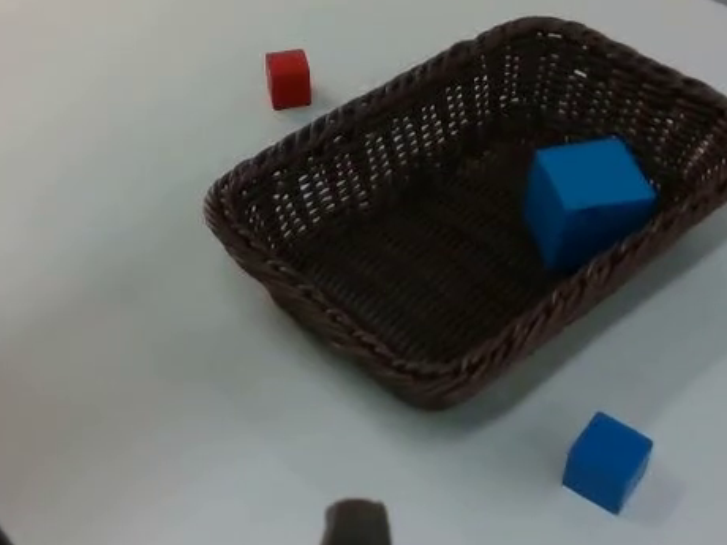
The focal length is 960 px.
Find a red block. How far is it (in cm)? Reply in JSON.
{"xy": [286, 68], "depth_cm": 68.2}
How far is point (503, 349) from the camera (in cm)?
44.5
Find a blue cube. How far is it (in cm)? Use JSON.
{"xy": [588, 198], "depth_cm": 52.1}
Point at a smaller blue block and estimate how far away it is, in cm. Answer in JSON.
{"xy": [606, 463], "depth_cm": 44.4}
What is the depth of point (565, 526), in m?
0.45
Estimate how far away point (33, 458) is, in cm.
48.9
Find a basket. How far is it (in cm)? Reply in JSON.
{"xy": [378, 223], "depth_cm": 59.1}
